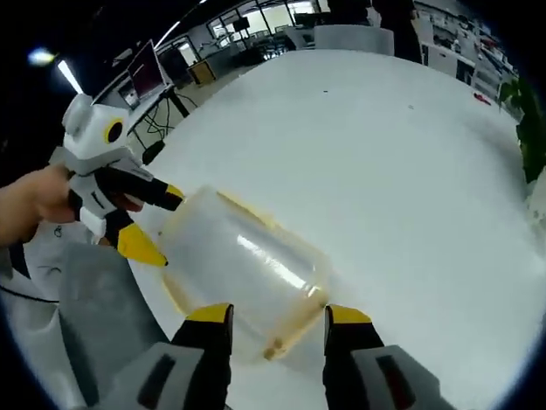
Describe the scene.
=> A see-through container with yellowish edges lies on a large white table in an office-like room. A hand on the left holds a white and black gripper with yellow tips against it, while another pair of yellow-tipped black fingers reaches in from the bottom. Chairs, desks and windows are visible in the background.
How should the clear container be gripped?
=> Gently, by its edges.
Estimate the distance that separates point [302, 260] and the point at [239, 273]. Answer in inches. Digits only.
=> 3.1
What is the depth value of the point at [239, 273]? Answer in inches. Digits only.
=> 8.4
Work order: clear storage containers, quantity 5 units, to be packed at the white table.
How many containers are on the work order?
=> The work order lists 5 units.
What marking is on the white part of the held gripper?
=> A dark circle with a yellow ring.
